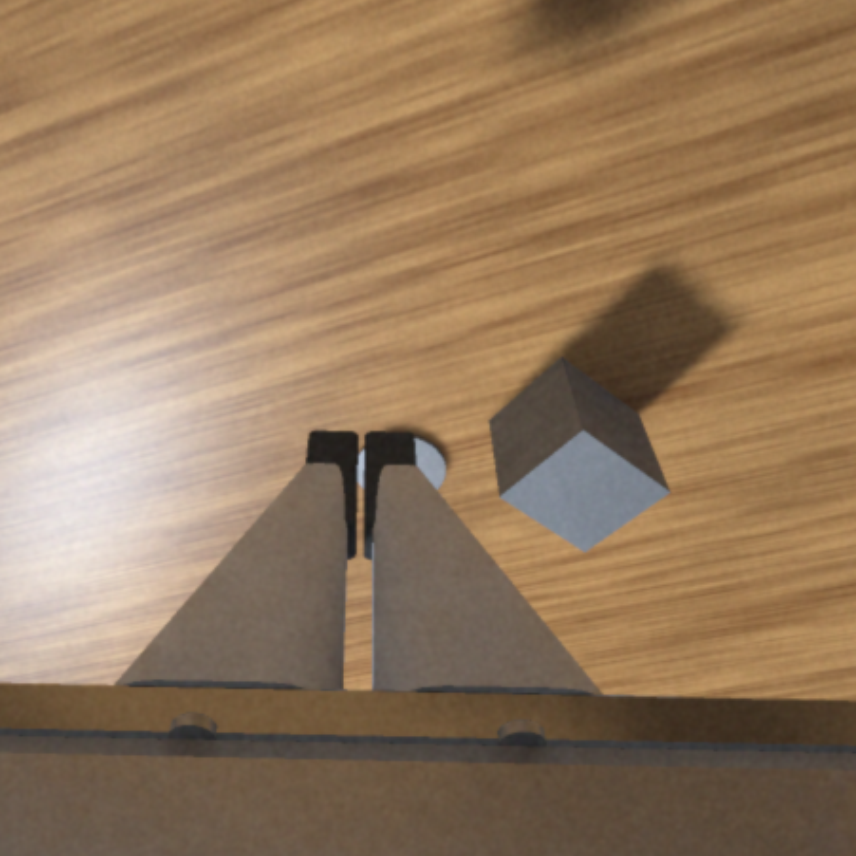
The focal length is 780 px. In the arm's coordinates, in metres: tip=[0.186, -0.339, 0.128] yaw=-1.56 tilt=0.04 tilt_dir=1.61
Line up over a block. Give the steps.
Block: pixel (574, 456)
Spot straight below the gripper: (373, 291)
Error right in the image ≈ 0.046 m
Error up in the image ≈ -0.023 m
Image right, in the arm's axes = (cos(yaw), sin(yaw)) = (cos(-1.56), sin(-1.56)) = (0.011, -1.000)
Image up, in the arm's axes = (-sin(yaw), cos(yaw)) = (1.000, 0.011)
Move = error right × image right + error up × image up = 0.046 × (0.011, -1.000) + (-0.023) × (1.000, 0.011) = (-0.022, -0.046) m
Goal = tip + move = (0.186, -0.339) + (-0.022, -0.046) = (0.164, -0.385) m
Length of the move = √((-0.022)² + (-0.046)²) = 0.051 m
Lined up already (within 0.02 m)? 0.051 ≥ 0.02, so no
